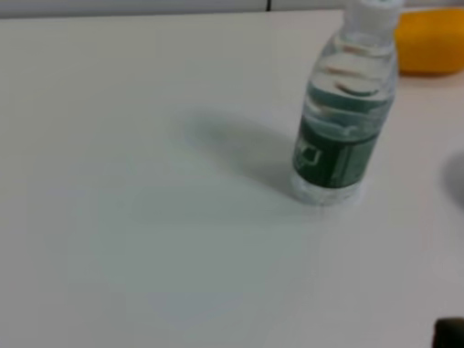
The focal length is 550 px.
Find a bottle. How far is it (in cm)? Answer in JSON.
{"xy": [345, 109], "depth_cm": 36.2}
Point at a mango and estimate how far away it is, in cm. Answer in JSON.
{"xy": [437, 41], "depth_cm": 50.7}
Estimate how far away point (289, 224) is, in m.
0.427
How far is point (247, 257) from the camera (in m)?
0.407
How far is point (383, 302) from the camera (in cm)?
38.2
